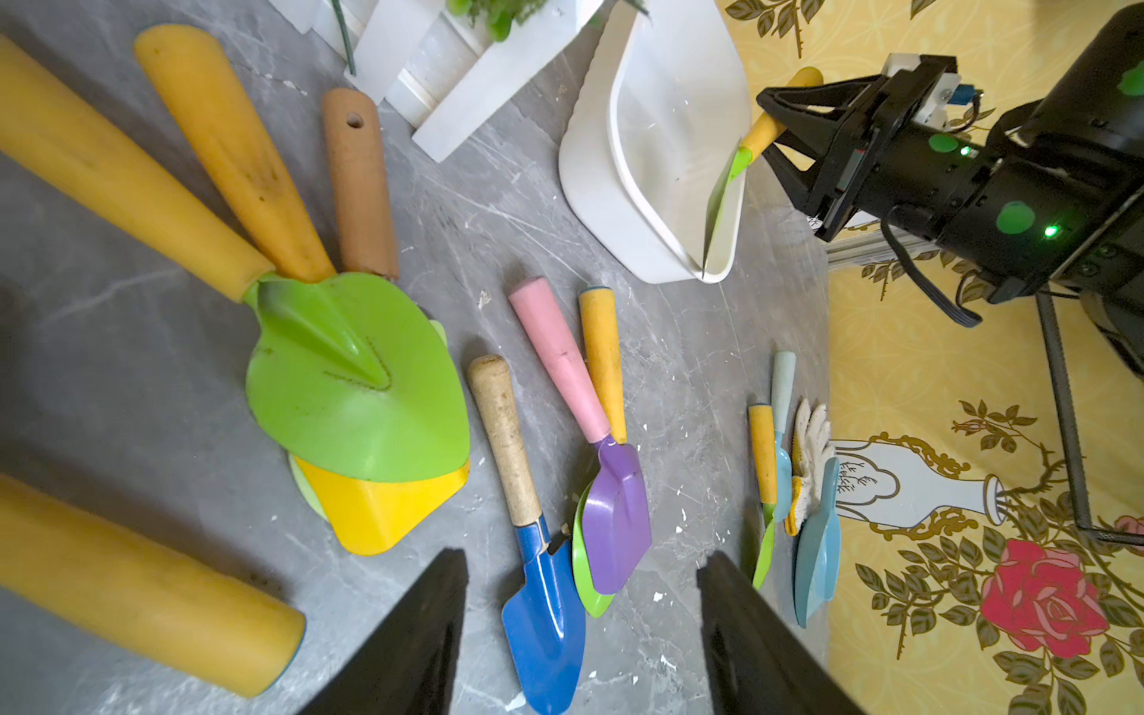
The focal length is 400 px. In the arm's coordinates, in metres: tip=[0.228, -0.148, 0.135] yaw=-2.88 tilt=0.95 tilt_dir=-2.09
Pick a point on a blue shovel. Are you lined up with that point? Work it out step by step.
Blue shovel: at (543, 618)
Where the gripper would land if lowered vertically: (391, 499)
Gap right in the image: about 0.092 m
Gap up in the image: about -0.076 m
Image right, in the arm's axes = (cos(yaw), sin(yaw)) = (cos(-2.88), sin(-2.88)) = (-0.966, -0.259)
Image up, in the arm's axes = (-sin(yaw), cos(yaw)) = (0.259, -0.966)
Move = gap right * image right + gap up * image up = 0.092 * (-0.966, -0.259) + (-0.076) * (0.259, -0.966) = (-0.109, 0.050) m
New position = tip + move = (0.228, -0.148) + (-0.109, 0.050) = (0.119, -0.098) m
Length of the move = sqrt((-0.109)^2 + 0.050^2) = 0.120 m
Lined up (within 0.02 m)? 0.120 >= 0.02, so no
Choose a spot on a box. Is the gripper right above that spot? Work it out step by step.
Box: at (619, 202)
Where the gripper would land if lowered vertically: (391, 499)
Gap right in the image: about 0.122 m
Gap up in the image: about 0.162 m
Image right, in the arm's axes = (cos(yaw), sin(yaw)) = (cos(-2.88), sin(-2.88)) = (-0.966, -0.259)
Image up, in the arm's axes = (-sin(yaw), cos(yaw)) = (0.259, -0.966)
Move = gap right * image right + gap up * image up = 0.122 * (-0.966, -0.259) + 0.162 * (0.259, -0.966) = (-0.076, -0.188) m
New position = tip + move = (0.228, -0.148) + (-0.076, -0.188) = (0.152, -0.336) m
Length of the move = sqrt((-0.076)^2 + (-0.188)^2) = 0.203 m
Lined up (within 0.02 m)? 0.203 >= 0.02, so no
